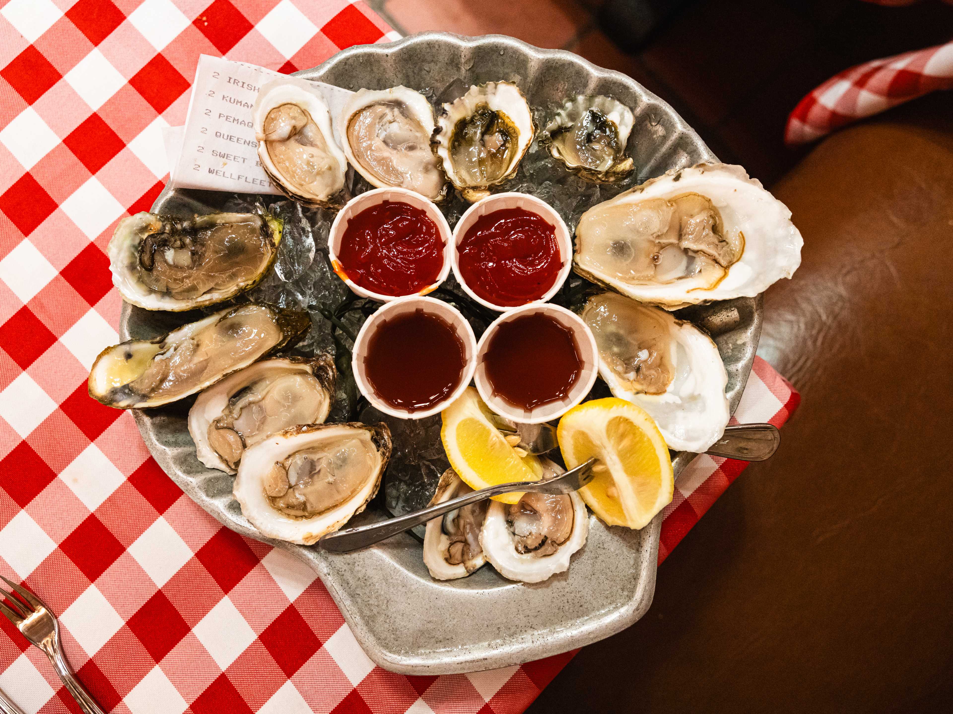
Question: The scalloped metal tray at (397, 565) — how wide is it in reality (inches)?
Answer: 12.5 in

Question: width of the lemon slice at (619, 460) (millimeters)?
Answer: 46 mm

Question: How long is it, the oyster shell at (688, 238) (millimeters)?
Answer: 116 mm

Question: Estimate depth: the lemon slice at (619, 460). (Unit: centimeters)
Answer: 31.4 cm

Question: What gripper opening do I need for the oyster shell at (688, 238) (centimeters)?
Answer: 6.9 cm

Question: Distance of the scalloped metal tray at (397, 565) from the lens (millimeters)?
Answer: 330 mm

